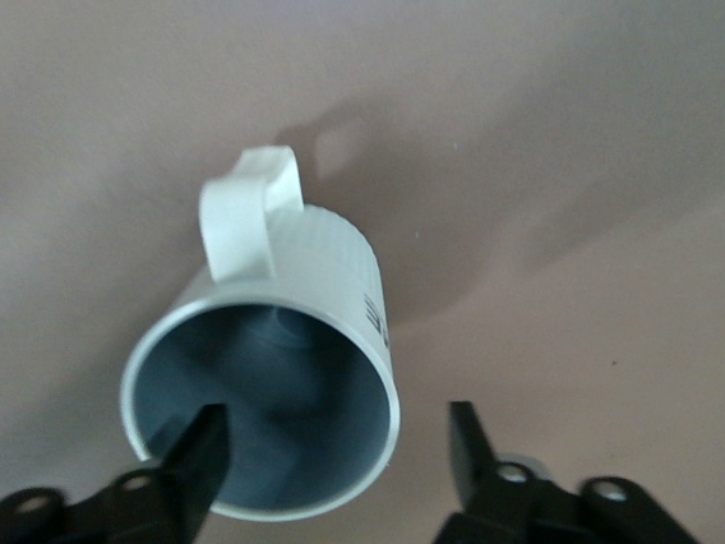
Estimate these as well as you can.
Work out how far the gripper fingertips are from the cup at (289,372). [inches]

Distance from the fingertips to the cup at (289,372): 1.8 inches.

